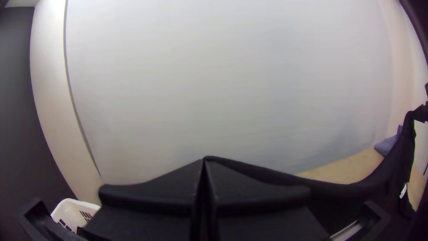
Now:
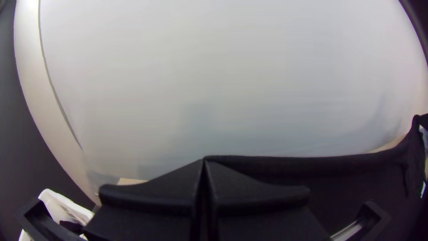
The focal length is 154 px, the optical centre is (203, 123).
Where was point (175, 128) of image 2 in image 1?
[184, 154]
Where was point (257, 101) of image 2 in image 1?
[239, 136]
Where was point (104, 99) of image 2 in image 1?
[130, 131]
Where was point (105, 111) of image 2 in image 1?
[129, 140]
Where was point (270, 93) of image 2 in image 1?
[247, 131]
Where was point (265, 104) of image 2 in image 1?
[243, 138]
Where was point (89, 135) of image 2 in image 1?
[109, 157]
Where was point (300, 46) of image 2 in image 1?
[267, 99]
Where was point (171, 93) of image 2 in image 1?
[182, 131]
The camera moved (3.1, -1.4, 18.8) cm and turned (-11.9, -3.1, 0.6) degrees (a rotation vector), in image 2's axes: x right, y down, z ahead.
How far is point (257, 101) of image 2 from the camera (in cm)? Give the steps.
Match in image 1: (239, 136)
Lens distortion: small
Corrected for the turn = (239, 136) rotated by (11.9, 3.1, -0.6) degrees = (248, 103)
Parallax in x = 248 - 257 = -9 px, too small to triangulate
Depth ~ 32.7 cm
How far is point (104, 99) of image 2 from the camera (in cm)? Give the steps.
Match in image 1: (130, 131)
Lens distortion: too large to triangulate
Depth ~ 37.7 cm
